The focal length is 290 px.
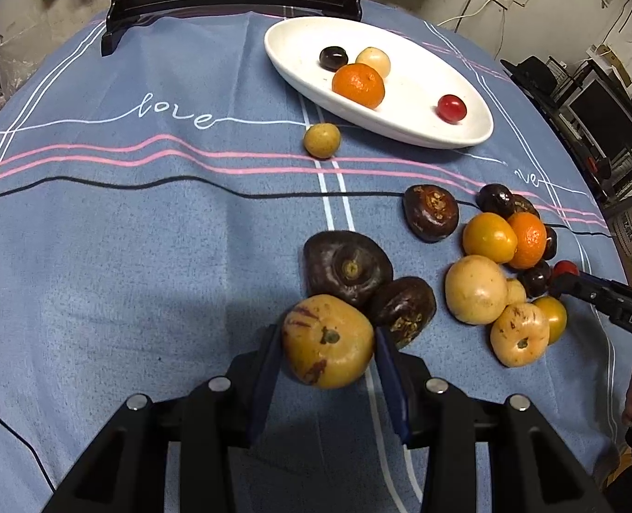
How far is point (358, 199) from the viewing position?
187 millimetres

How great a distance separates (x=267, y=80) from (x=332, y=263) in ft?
0.628

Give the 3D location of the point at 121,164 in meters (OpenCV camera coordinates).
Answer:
(-0.130, -0.061, 0.150)

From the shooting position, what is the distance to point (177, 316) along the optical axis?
12.5 centimetres

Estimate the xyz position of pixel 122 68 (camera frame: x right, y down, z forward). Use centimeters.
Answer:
(-20.5, -19.6, 19.5)

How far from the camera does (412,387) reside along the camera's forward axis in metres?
0.074

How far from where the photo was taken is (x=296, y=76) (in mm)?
181

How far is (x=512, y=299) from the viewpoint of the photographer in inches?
6.36

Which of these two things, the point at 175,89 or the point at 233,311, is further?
the point at 175,89

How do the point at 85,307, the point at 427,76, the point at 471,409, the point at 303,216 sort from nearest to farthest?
the point at 471,409 → the point at 85,307 → the point at 303,216 → the point at 427,76

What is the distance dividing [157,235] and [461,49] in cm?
62.0

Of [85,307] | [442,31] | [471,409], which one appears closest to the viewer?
[471,409]

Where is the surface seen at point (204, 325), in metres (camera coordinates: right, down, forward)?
(-0.054, 0.033, 0.127)

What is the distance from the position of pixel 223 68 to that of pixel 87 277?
21.4 cm

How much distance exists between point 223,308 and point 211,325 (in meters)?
0.011

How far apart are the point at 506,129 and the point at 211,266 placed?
0.400m

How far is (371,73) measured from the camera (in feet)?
0.643

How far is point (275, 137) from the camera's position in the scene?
19.6 cm

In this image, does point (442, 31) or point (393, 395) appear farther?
point (442, 31)

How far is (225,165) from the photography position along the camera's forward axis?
0.174 meters

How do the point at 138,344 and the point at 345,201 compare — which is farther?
the point at 345,201

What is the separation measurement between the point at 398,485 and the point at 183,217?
0.187m

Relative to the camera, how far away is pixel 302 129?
8.13 inches
